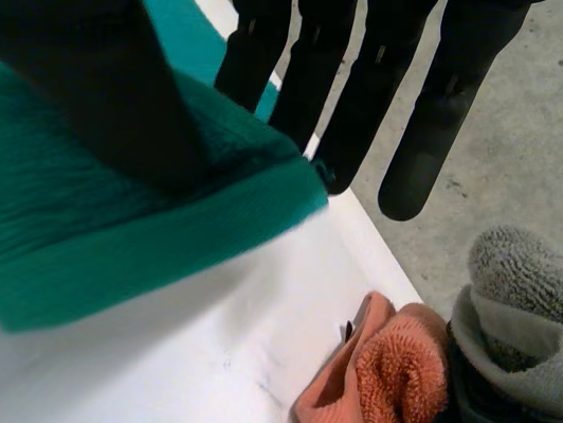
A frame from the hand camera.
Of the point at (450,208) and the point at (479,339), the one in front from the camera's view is the point at (479,339).
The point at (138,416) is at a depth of 12 cm.
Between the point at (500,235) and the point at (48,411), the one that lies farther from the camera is the point at (500,235).
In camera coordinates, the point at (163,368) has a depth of 13 cm.
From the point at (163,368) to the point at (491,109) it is 47 cm.
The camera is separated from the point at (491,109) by 47 cm.
